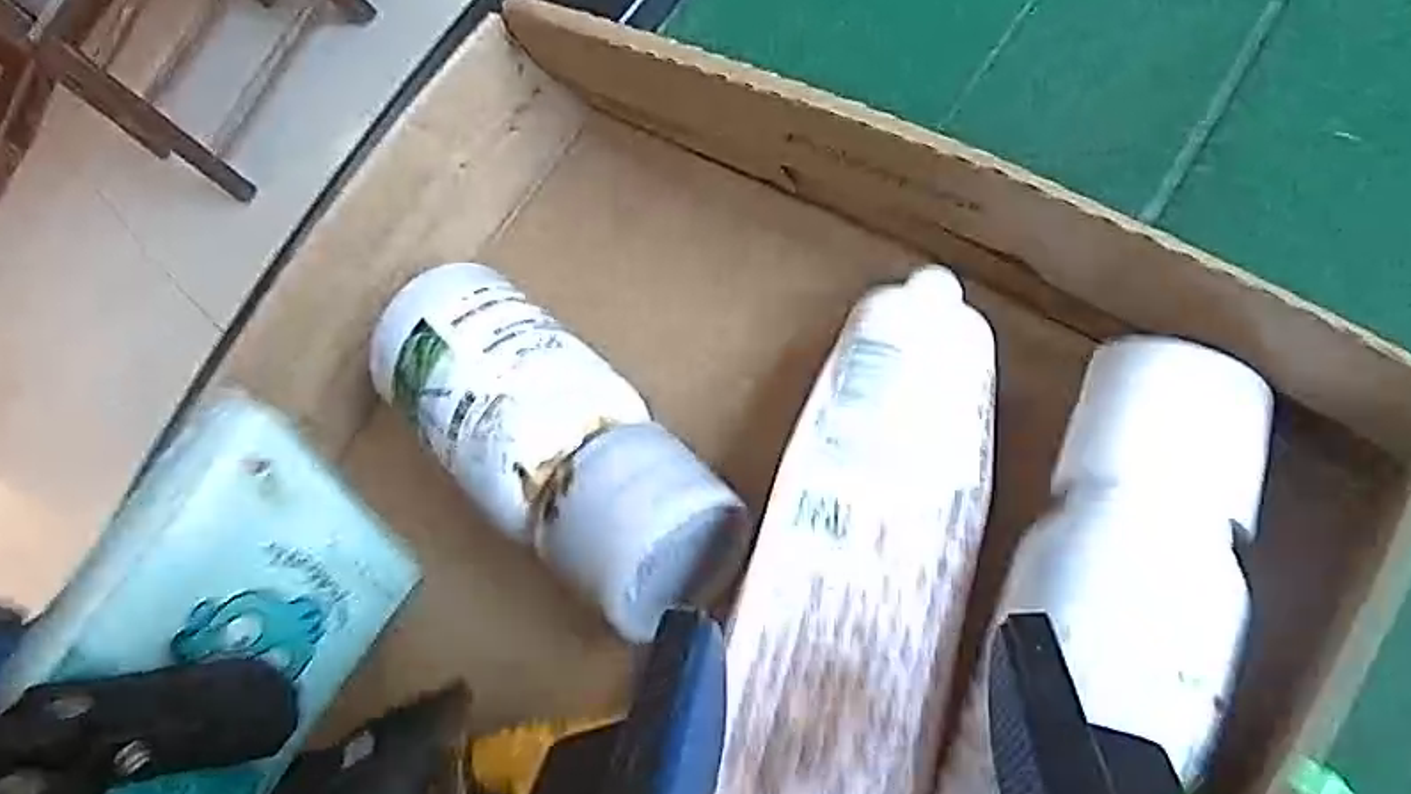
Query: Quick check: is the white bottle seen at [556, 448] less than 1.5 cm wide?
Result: No
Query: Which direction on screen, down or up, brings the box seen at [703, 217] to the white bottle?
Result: Down
